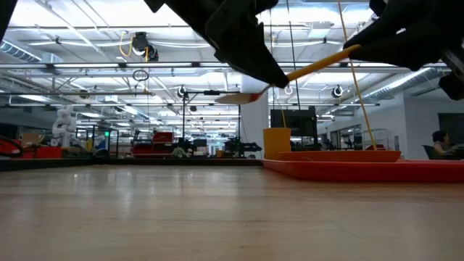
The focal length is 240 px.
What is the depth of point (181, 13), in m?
0.30
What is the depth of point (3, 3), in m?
0.38
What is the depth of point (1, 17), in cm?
38.0
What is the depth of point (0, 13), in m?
0.38
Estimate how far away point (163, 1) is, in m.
0.32
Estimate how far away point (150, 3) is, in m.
0.31
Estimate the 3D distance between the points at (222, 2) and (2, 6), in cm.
39.8
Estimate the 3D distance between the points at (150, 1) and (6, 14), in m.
0.27
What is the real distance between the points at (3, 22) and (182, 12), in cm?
32.0
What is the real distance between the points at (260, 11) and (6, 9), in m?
0.41
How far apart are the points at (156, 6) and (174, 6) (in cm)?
3.5
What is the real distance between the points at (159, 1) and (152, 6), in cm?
1.2
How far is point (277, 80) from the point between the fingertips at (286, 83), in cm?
1.7
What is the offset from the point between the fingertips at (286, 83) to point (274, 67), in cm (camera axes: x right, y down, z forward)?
-1.8, -1.8, -1.5
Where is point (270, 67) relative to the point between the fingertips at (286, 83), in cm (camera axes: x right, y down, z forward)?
-2.2, -1.7, -1.6
